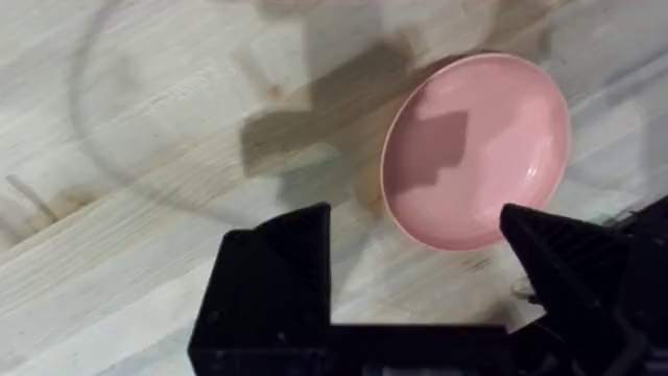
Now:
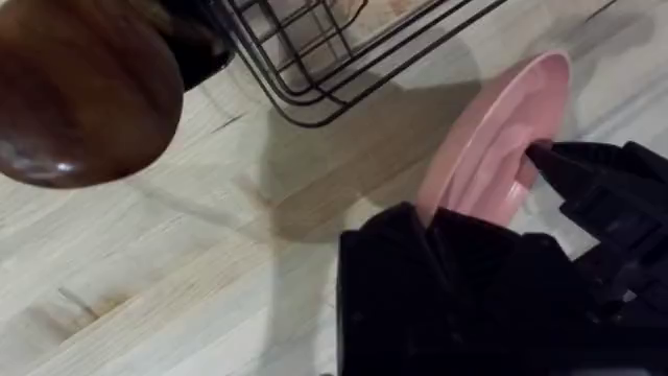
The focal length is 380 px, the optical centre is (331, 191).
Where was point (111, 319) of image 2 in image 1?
[73, 223]
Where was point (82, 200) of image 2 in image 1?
[37, 58]
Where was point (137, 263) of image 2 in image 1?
[107, 154]
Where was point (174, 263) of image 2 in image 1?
[154, 159]
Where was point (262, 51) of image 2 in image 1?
out of view
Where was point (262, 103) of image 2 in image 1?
out of view
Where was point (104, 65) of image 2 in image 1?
moved
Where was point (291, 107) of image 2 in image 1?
out of view
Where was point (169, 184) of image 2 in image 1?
[150, 50]
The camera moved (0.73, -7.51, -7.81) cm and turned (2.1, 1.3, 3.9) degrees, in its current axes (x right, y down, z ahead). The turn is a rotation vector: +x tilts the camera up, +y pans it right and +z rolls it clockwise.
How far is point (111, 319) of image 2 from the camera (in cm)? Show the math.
Match in image 1: (73, 223)
Lens distortion: small
With the camera's turn undone = (73, 223) rotated by (-2.1, -1.3, -3.9) degrees = (62, 256)
Disparity in y = 256 − 319 = -63 px
Pixels from centre = 256 − 191 = 65 px
Depth = (focal length × move down − pixels from centre × move ahead) / disparity = (380 × (-7.51) − 65 × (-7.81)) / (-63) = (-2853.8 − (-507.65)) / (-63) = -2346.15 / (-63) = 37.2 cm
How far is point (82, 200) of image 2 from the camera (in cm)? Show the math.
Match in image 1: (37, 58)
Lens distortion: small
With the camera's turn undone = (37, 58) rotated by (-2.1, -1.3, -3.9) degrees = (18, 92)
Disparity in y = 92 − 200 = -108 px
Pixels from centre = 92 − 191 = -99 px
Depth = (focal length × move down − pixels from centre × move ahead) / disparity = (380 × (-7.51) − (-99) × (-7.81)) / (-108) = (-2853.8 − 773.19) / (-108) = -3626.99 / (-108) = 33.6 cm
